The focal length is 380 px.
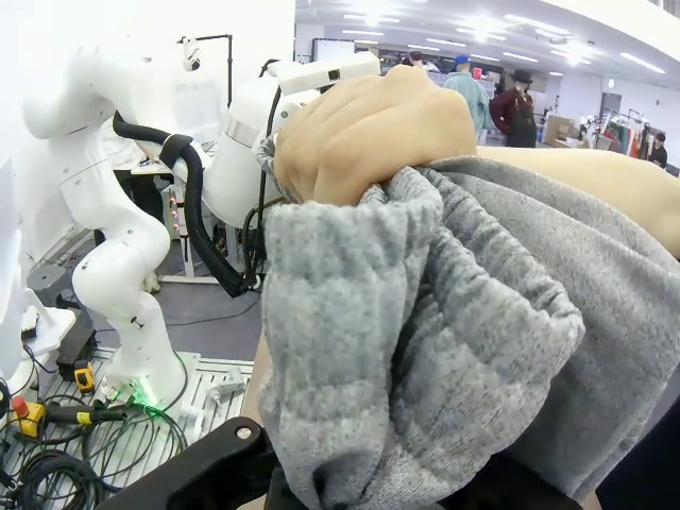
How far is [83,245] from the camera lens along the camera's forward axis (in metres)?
2.785

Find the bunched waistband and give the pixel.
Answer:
(425, 340)

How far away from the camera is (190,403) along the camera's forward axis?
78.1cm

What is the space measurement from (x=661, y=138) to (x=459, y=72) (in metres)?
3.247

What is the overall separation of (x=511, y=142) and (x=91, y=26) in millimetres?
4195

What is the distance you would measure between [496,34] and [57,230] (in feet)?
21.246

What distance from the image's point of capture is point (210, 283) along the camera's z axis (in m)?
2.508

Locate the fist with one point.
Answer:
(372, 132)

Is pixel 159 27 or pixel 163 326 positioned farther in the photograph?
pixel 159 27

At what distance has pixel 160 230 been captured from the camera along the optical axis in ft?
2.370

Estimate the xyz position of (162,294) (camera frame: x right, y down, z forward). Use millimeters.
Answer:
(-1170, 192, 2341)

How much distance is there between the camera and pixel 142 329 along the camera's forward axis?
2.251ft

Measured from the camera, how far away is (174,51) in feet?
6.832

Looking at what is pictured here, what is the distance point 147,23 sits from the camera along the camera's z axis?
3.115 m

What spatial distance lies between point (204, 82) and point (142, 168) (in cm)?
68.3

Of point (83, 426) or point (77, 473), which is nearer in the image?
point (77, 473)

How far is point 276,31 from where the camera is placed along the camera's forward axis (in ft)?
11.031

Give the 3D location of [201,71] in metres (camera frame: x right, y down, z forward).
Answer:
(-0.897, -1.249, 2.158)

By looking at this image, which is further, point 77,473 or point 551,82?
point 551,82
